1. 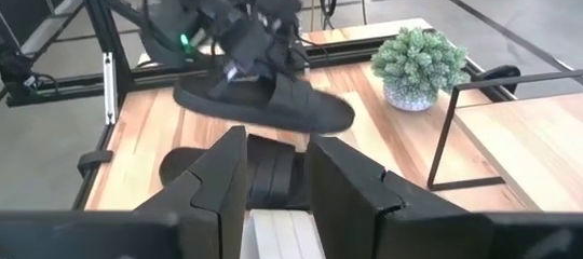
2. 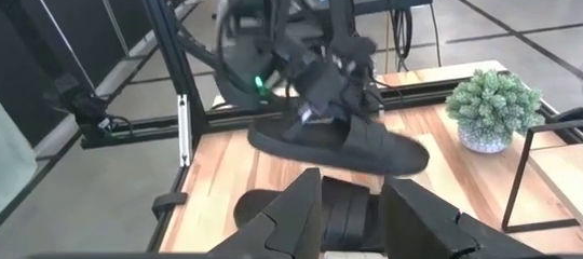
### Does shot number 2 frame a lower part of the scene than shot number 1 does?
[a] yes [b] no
b

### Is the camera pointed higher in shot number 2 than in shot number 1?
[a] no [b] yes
b

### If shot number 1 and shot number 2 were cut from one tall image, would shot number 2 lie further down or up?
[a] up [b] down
a

